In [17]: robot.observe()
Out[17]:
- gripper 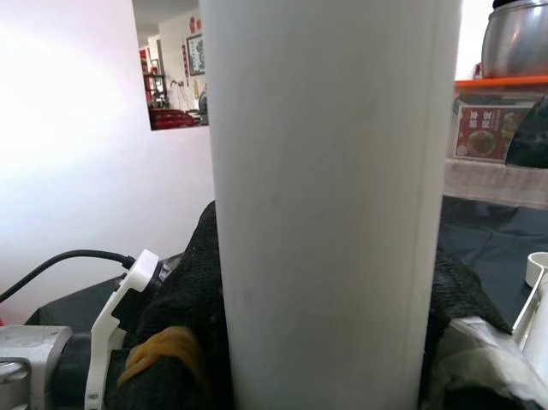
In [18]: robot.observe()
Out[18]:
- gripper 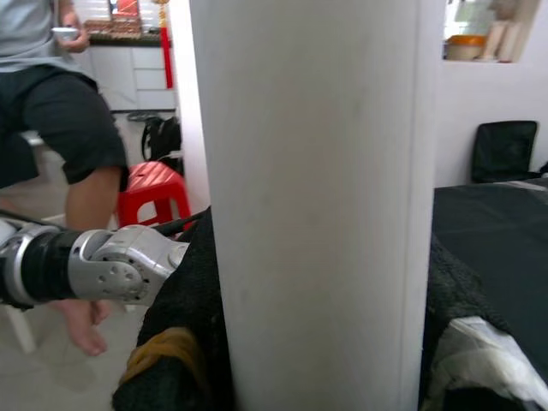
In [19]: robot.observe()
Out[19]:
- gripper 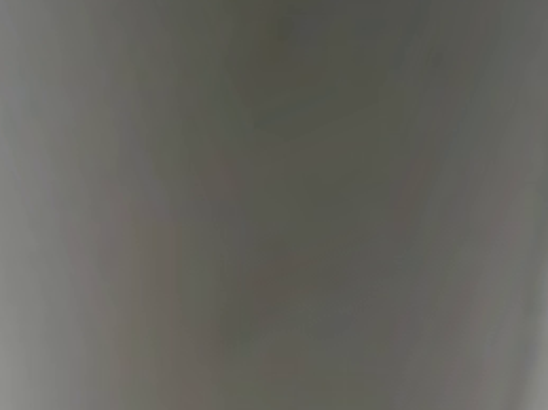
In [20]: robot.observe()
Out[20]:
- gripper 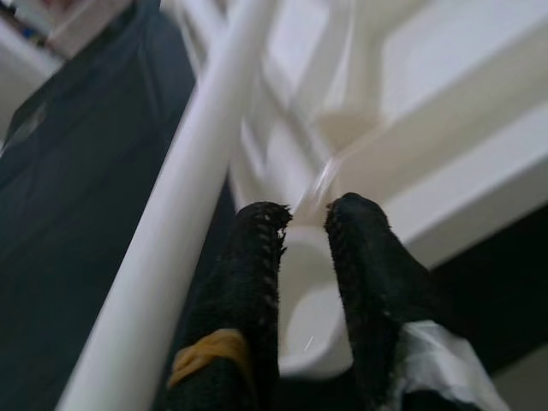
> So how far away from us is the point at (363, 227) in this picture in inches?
3.0
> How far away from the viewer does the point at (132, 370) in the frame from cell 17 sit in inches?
2.4
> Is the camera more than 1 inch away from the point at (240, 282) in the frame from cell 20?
Yes.
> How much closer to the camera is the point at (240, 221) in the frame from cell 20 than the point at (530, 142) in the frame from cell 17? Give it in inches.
37.5
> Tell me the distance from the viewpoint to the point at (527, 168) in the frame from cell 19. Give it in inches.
2.0
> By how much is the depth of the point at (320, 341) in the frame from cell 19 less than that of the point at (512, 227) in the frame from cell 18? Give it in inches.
17.3
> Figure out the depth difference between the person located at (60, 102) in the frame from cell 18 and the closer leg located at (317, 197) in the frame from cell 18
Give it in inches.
34.3
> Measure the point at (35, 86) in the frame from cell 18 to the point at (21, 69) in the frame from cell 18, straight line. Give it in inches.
2.2
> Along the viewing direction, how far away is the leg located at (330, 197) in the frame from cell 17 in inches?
2.2
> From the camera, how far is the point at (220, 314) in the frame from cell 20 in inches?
2.3
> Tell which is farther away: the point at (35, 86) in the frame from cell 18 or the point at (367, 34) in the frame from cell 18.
point at (35, 86) in the frame from cell 18
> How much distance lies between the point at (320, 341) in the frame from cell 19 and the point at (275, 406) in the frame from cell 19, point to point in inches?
0.2
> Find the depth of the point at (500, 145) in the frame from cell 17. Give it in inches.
43.2
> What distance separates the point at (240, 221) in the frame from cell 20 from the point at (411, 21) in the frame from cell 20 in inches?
8.7
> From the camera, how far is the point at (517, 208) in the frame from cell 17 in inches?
27.3
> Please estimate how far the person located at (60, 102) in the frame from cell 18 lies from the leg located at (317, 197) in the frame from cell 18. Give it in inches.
43.1
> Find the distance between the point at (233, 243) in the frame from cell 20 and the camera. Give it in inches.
2.9
